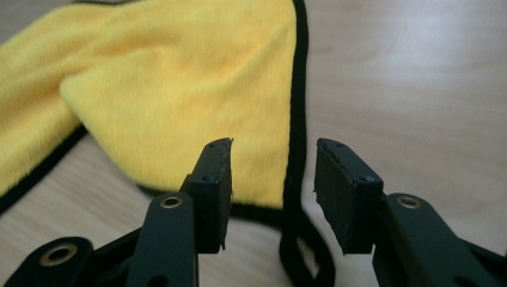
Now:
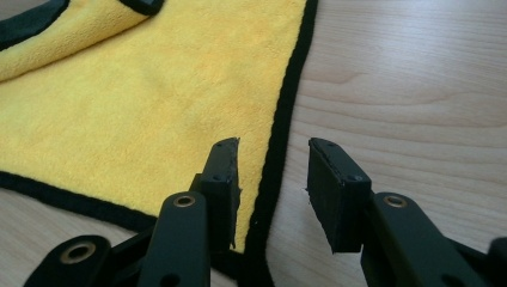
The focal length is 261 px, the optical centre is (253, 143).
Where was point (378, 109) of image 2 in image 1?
hidden
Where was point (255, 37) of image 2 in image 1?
[254, 118]
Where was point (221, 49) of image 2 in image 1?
[218, 133]
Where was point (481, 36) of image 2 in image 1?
out of view
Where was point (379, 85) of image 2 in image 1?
[396, 189]
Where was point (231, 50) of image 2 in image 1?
[229, 136]
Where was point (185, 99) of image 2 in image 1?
hidden
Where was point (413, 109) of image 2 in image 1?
hidden
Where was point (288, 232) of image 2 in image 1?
out of view
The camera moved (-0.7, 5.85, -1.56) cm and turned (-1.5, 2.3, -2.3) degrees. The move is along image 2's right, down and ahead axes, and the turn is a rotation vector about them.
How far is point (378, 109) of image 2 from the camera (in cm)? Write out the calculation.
Match in image 1: hidden, so can't triangulate
Estimated depth ≈ 14.8 cm
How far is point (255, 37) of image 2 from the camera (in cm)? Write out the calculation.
Match in image 1: (254, 118)
Lens distortion: small
Without the rotation = (254, 118) rotated by (1.5, -2.3, 2.3) degrees = (245, 111)
Parallax in y = 111 − 37 = 74 px
Pixels from centre = 111 − 143 = -32 px
Depth = (focal length × move down − pixels from centre × move ahead) ÷ parallax = (261 × 5.85 − (-32) × (-1.56)) ÷ 74 = (1526.85 − 49.92) ÷ 74 = 1476.93 ÷ 74 = 20.0 cm
